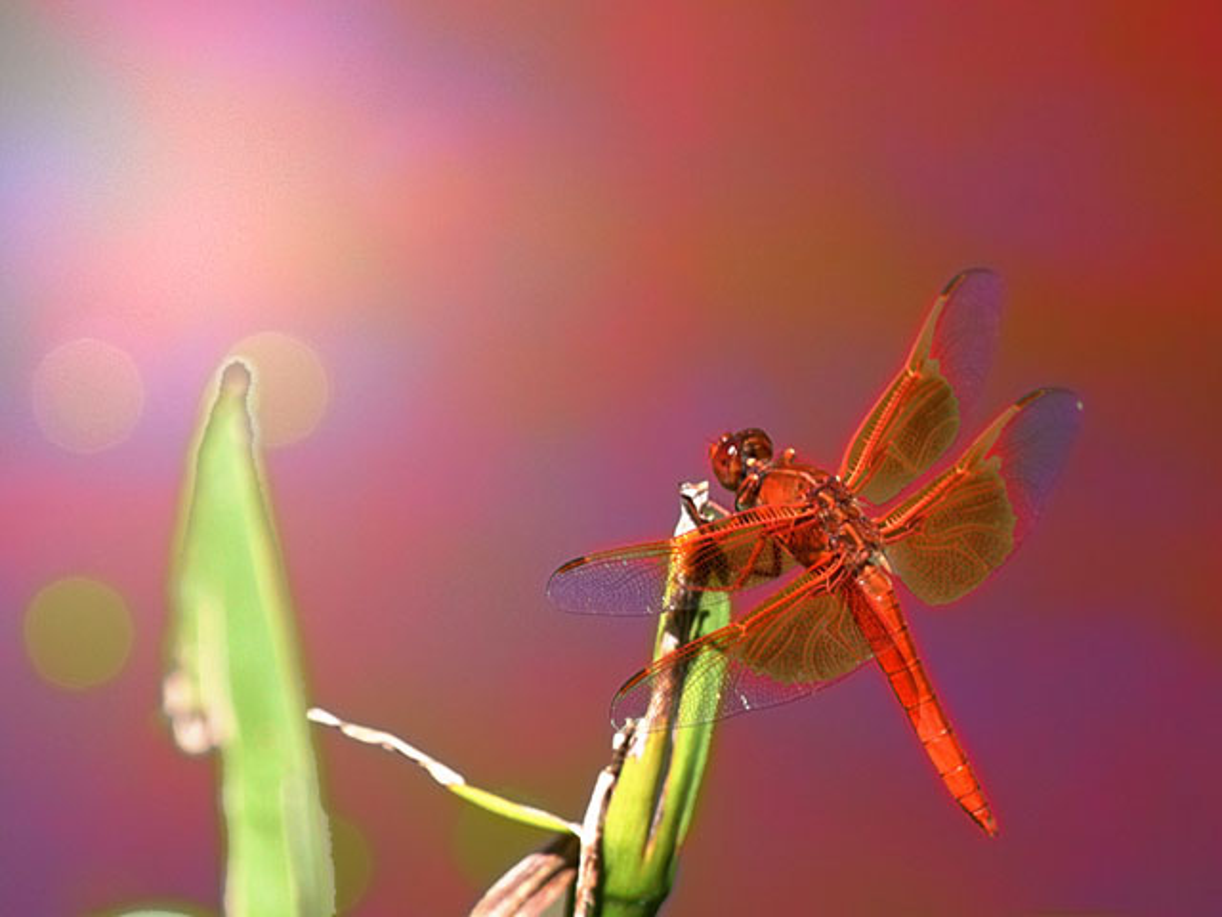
From where the camera stands, is pixel x=243, y=547 or the red dragonfly located at x=850, y=541 closer?
Answer: pixel x=243, y=547
Along the viewing direction, how far away is pixel x=258, y=736?
Answer: 15.1 centimeters
Estimate depth: pixel x=201, y=560.
Answer: 15.1 centimeters
How far from the red dragonfly located at x=850, y=541 is pixel x=243, y=547?
Answer: 6.4 centimeters
Pixel x=201, y=560 and pixel x=258, y=736: distance?
Answer: 1.6 centimeters
How far from the camera would you say pixel x=928, y=379 is?
Answer: 19.2 centimeters
